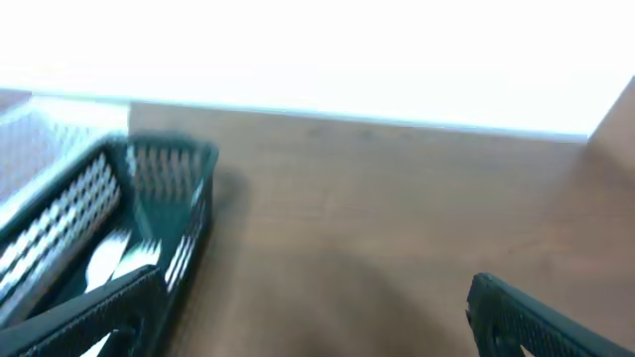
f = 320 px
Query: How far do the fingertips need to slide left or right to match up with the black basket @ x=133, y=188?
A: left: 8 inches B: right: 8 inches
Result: A
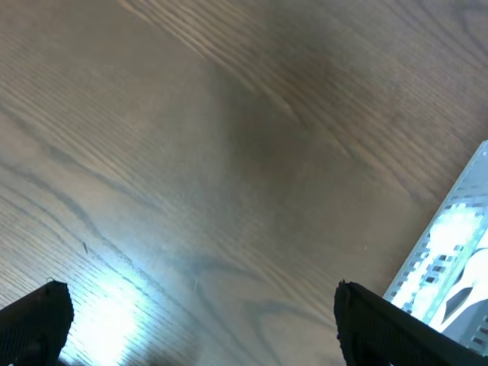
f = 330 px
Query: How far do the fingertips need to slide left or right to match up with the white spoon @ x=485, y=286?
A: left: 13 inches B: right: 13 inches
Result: B
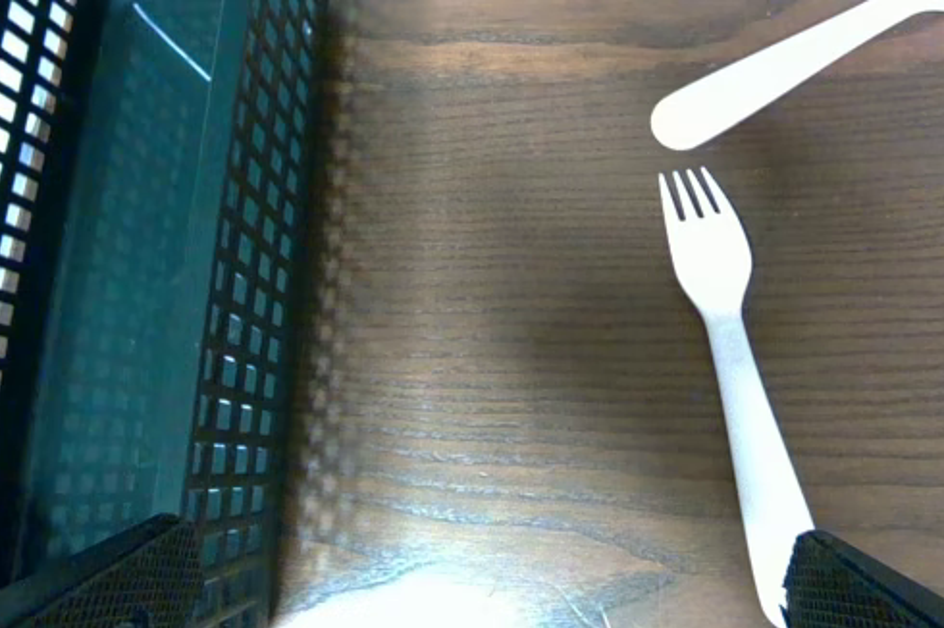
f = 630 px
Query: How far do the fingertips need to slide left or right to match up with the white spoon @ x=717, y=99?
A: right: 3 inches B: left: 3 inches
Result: A
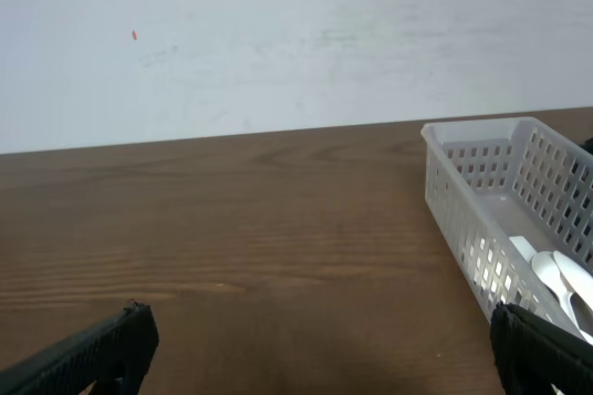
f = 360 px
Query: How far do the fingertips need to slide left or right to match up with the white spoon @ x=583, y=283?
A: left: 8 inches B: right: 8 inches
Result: B
